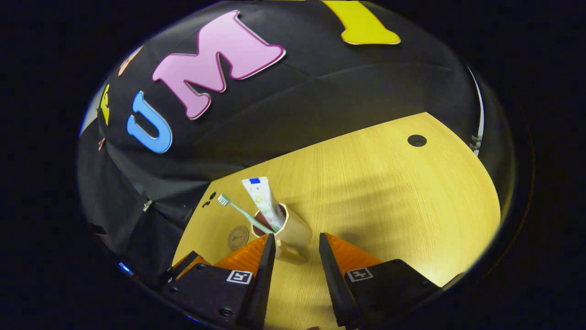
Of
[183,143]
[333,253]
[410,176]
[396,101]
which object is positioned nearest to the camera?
[333,253]

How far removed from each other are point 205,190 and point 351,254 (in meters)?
0.904

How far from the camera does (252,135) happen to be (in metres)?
0.465

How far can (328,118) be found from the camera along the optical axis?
1.305 ft

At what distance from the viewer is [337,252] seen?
0.316ft

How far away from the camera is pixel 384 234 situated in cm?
18.2

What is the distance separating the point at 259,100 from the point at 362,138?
31.7 cm

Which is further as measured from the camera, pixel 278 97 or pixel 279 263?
pixel 278 97

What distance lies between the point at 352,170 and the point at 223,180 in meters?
0.652

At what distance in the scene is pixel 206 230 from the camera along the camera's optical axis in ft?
1.603

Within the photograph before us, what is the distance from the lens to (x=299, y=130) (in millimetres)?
445

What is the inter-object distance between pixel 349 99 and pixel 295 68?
17.0 cm

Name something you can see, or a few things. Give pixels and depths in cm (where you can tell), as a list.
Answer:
- toothbrush [252,220]
- coaster [238,237]: 35.6 cm
- tube [263,201]: 21.6 cm
- cup [294,228]: 22.0 cm

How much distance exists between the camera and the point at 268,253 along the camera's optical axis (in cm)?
10.1

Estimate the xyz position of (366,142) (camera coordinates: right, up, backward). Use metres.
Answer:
(0.203, 0.084, -0.368)

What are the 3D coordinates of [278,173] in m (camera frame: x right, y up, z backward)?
(-0.052, -0.020, -0.485)

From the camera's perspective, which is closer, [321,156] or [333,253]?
[333,253]

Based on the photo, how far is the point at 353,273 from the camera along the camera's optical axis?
60mm
